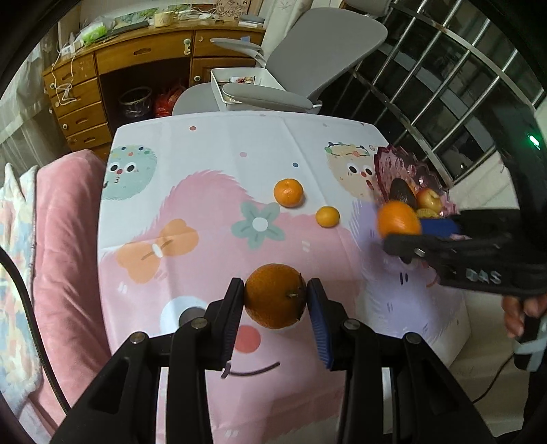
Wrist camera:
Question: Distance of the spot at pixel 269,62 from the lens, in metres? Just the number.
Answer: 0.691

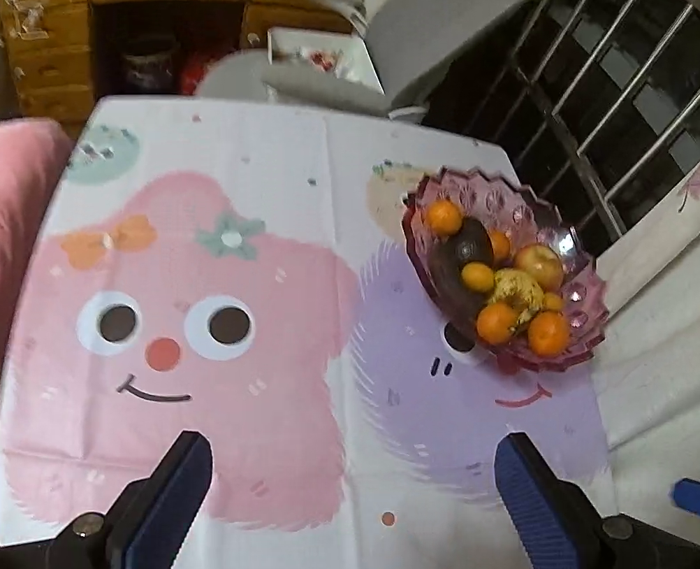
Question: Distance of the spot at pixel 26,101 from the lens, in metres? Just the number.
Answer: 1.120

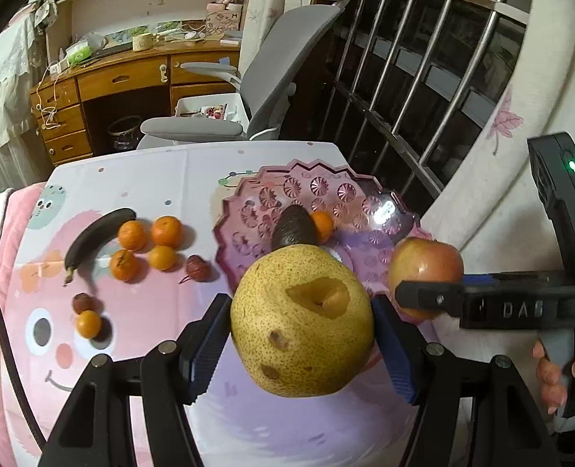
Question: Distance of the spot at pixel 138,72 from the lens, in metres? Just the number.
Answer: 0.811

